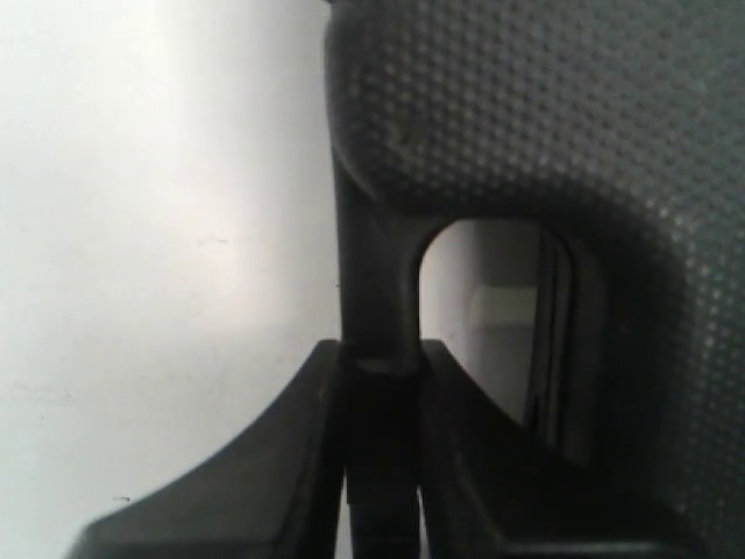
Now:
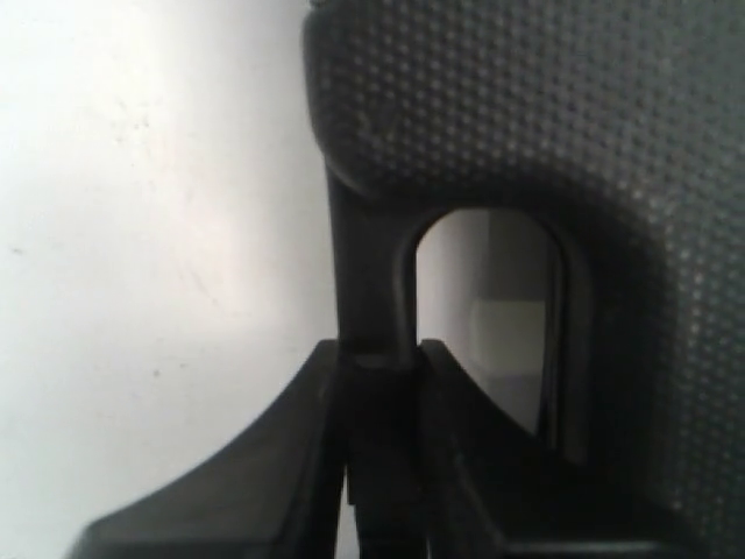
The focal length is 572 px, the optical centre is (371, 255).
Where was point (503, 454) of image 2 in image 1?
on the gripper
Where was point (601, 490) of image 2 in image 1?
on the gripper
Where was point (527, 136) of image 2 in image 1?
moved
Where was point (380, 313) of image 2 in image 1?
moved
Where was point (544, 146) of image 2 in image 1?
moved
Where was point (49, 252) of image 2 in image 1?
out of view
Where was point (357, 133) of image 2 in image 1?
moved
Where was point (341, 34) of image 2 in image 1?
moved
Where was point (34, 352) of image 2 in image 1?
out of view
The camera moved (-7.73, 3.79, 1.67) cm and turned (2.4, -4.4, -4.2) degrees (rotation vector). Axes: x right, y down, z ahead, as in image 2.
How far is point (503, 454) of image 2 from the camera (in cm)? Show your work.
Match in image 1: it moves with the camera, so can't triangulate
Estimated depth: about 7.3 cm
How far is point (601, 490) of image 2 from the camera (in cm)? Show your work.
Match in image 1: it moves with the camera, so can't triangulate
Estimated depth: about 6.3 cm
